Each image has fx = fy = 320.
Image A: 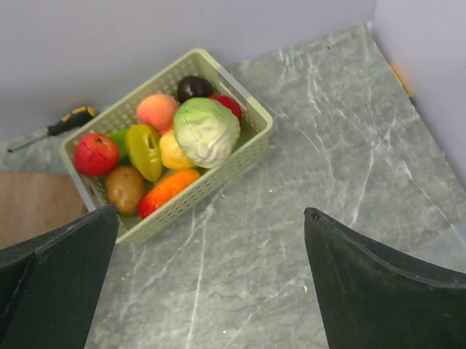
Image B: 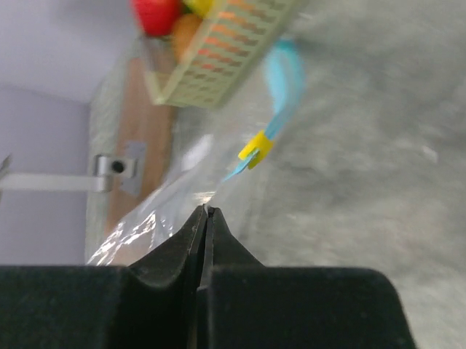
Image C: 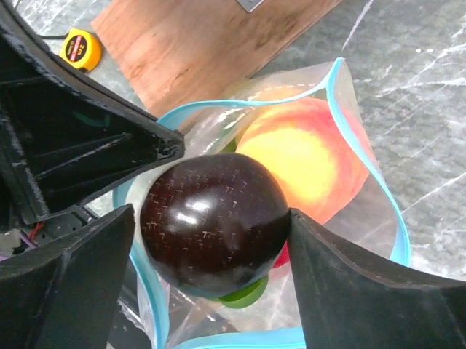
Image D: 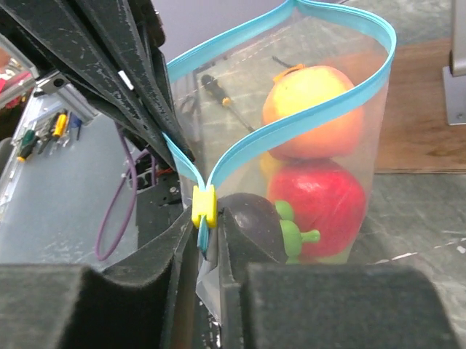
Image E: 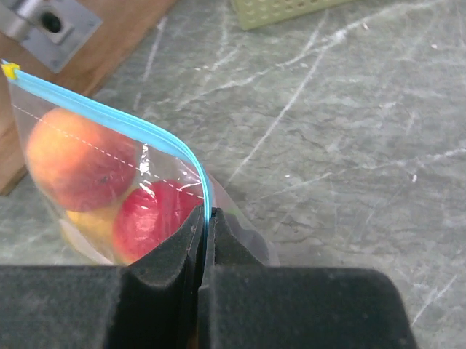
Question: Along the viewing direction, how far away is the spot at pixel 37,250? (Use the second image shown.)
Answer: 81.8 cm

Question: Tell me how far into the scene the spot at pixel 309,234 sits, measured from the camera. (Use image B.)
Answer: 29.2 cm

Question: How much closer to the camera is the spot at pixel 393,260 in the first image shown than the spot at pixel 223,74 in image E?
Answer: 31.0 cm

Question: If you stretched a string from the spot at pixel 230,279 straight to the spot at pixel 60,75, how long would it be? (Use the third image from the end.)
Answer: 10.6 cm

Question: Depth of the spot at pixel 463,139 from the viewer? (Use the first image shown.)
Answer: 45.8 cm

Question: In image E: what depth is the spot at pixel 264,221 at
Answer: 35.0 cm

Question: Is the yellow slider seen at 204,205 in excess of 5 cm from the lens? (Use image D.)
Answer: yes

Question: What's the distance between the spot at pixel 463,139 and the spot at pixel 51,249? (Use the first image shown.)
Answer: 53.4 cm

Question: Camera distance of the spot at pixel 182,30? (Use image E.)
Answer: 41.9 cm

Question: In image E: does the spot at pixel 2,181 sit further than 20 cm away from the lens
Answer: yes

